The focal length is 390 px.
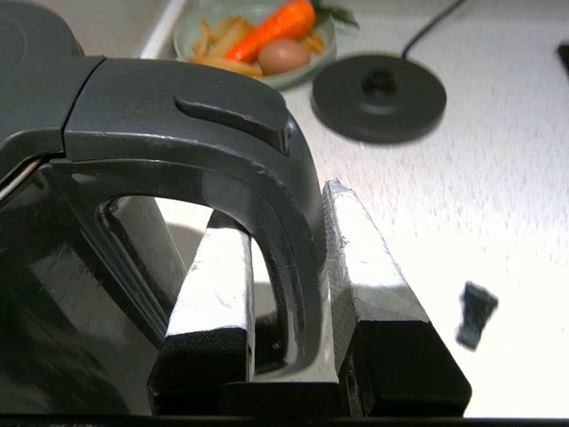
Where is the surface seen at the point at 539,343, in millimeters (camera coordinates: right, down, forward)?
(183, 94, 295)

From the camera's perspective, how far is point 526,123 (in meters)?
0.43

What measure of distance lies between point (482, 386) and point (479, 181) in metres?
0.19

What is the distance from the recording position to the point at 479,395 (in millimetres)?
272

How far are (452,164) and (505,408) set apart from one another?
21.7cm

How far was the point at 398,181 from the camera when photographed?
378 mm

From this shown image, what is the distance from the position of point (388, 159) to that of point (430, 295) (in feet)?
0.47

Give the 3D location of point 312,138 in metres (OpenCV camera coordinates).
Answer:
(0.028, -0.078, 0.410)

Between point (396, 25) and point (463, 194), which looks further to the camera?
point (396, 25)

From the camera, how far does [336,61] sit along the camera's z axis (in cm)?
45.4

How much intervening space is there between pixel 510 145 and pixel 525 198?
0.07m

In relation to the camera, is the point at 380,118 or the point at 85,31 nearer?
the point at 85,31

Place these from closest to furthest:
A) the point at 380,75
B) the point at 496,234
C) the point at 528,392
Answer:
the point at 528,392 → the point at 496,234 → the point at 380,75

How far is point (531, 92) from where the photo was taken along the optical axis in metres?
0.46

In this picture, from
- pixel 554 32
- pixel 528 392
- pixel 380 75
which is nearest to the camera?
pixel 528 392

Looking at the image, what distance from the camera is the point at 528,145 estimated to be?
1.340ft

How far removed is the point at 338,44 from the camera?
50.2cm

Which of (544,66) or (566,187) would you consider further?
(544,66)

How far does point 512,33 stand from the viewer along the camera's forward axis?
20.50 inches

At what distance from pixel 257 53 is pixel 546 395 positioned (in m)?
0.41

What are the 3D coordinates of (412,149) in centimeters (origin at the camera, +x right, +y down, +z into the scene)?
(12.7, -6.4, 40.3)

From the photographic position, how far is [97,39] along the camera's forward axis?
0.34 metres

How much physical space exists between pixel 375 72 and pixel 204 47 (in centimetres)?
20.9
